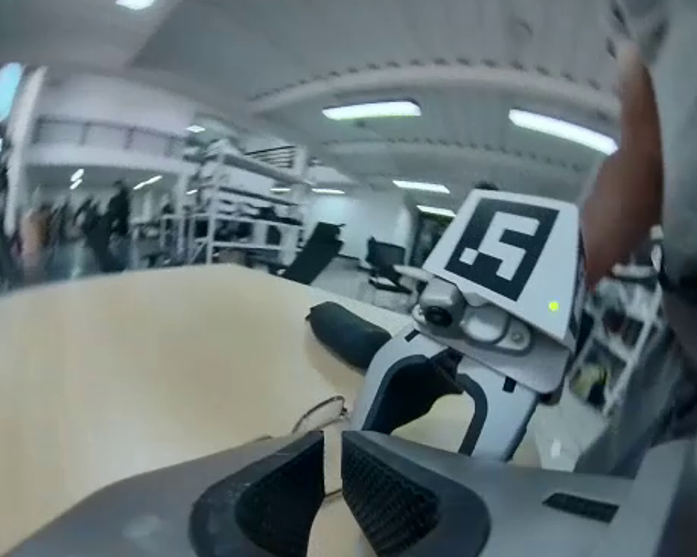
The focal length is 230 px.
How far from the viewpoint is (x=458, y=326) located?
12.9cm

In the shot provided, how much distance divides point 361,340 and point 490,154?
14.763 ft

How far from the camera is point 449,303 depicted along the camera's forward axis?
127 millimetres

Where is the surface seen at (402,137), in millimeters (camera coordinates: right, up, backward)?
(956, 2501, -3850)

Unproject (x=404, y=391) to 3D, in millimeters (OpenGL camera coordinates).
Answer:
(46, -89, -167)

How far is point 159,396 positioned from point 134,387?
0.037m

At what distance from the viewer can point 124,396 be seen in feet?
0.520

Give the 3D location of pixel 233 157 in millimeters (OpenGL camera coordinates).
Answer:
(-1508, 1692, -2819)

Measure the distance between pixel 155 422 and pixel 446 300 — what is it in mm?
266

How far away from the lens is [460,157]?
3870mm

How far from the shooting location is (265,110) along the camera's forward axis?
3.207 metres

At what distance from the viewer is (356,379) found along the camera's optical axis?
0.972ft

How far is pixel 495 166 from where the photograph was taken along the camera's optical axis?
3773mm

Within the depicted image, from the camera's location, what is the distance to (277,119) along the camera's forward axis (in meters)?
3.656

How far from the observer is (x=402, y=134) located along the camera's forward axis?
146.70 inches
